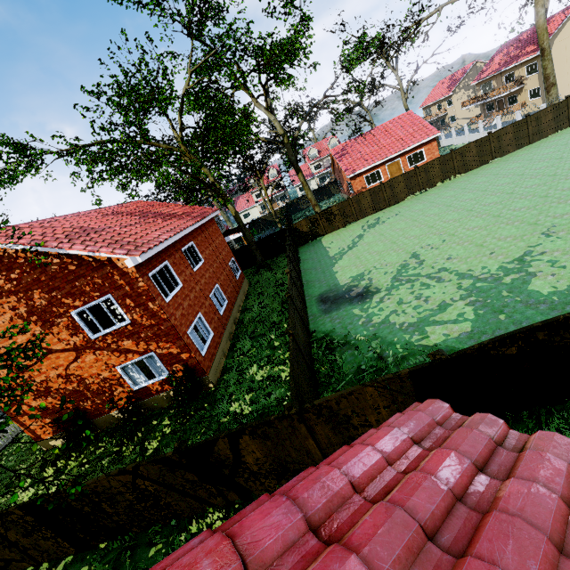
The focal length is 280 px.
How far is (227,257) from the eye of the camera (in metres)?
22.3

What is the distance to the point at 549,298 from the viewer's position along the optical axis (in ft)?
30.7

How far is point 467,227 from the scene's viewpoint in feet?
54.0

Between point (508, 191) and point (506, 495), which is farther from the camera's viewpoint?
point (508, 191)

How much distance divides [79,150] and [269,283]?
15261mm

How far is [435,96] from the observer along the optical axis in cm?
6069

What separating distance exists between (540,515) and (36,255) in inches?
570

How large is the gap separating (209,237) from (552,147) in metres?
27.4

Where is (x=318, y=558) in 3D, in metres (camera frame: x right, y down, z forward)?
(0.20, 1.61, 1.67)

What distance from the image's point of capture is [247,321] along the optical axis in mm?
17344

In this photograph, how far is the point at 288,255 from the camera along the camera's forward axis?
18.3m

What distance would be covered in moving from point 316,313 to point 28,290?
1257cm

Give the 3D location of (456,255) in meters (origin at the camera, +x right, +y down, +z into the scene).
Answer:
(8.60, -1.50, 14.29)

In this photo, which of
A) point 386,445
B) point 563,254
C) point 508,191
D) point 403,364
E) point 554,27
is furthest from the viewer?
point 554,27

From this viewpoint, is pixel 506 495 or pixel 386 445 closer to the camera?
pixel 506 495

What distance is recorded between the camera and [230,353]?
15.5 m

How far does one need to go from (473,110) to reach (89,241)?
70.4 metres

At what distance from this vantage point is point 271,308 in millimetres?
17656

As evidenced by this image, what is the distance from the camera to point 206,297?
15.9 metres

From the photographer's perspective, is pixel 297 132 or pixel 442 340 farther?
pixel 297 132

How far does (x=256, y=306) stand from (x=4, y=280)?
12193 millimetres

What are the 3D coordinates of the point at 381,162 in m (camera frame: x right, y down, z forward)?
(10.95, -13.87, 32.28)

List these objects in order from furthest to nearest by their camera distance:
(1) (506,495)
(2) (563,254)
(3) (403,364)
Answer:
(2) (563,254), (3) (403,364), (1) (506,495)
